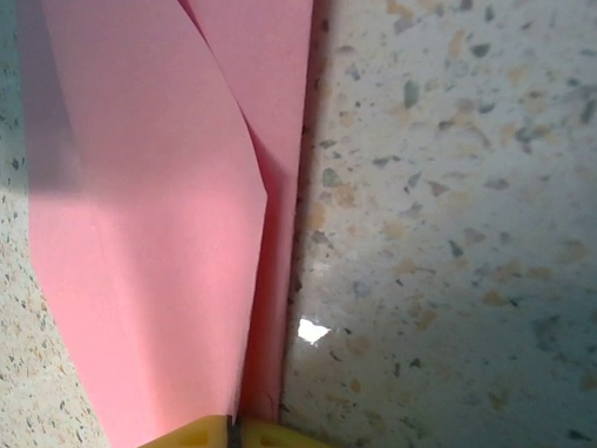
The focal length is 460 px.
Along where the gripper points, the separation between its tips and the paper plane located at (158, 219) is 0.8 inches.
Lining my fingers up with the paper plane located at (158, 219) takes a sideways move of 0.6 inches left.
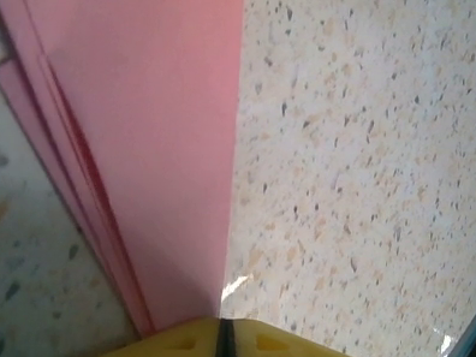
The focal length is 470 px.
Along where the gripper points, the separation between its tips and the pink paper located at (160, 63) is 0.2 inches.
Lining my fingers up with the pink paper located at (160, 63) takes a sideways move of 0.4 inches left.
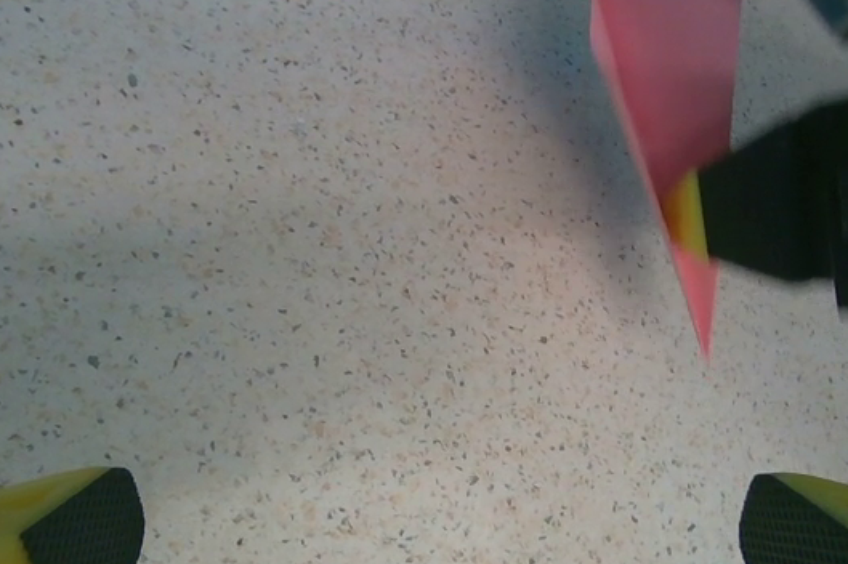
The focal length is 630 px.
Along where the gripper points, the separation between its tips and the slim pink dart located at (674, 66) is 8.1 inches.
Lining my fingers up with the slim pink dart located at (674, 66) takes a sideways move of 3.8 inches right.
